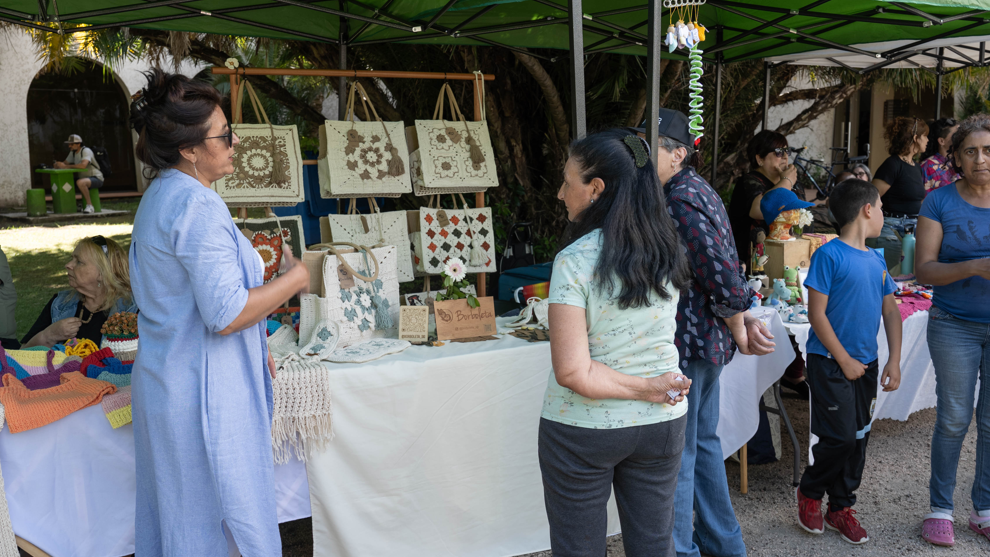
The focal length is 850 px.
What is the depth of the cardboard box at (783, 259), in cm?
406.2
